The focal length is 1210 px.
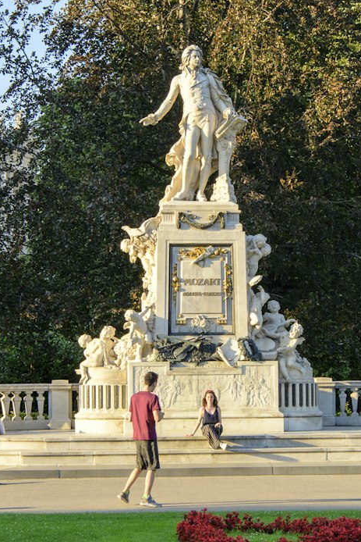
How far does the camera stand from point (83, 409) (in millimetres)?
22280

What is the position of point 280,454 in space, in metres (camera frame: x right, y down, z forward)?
(1.61, 2.95, 19.39)

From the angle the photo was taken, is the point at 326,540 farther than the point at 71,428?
No

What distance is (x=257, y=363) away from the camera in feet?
69.6

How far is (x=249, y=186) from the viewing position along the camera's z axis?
2834cm

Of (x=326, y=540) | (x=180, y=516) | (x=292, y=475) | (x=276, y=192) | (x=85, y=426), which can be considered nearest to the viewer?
(x=326, y=540)

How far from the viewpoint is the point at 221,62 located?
99.9 ft

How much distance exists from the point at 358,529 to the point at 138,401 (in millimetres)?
3868

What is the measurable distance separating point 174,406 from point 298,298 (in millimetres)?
10315

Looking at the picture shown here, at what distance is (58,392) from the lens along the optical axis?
2395 centimetres

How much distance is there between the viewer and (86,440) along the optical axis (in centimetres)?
1972

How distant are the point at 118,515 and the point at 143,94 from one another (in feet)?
65.0

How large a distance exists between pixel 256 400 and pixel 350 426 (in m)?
2.98

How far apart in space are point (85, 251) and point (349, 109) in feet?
24.1

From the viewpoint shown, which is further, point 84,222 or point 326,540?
point 84,222

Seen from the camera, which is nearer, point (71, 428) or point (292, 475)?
point (292, 475)

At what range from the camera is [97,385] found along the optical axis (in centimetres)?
2198

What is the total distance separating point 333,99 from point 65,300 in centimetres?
805

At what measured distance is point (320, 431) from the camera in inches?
828

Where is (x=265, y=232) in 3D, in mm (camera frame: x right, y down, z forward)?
(1974, -897, 27952)

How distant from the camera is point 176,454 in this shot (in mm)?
19374

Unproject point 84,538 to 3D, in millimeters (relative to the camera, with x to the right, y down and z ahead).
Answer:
(-865, 2416, 10975)

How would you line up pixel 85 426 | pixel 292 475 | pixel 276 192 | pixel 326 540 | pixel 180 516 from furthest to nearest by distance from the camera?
pixel 276 192
pixel 85 426
pixel 292 475
pixel 180 516
pixel 326 540
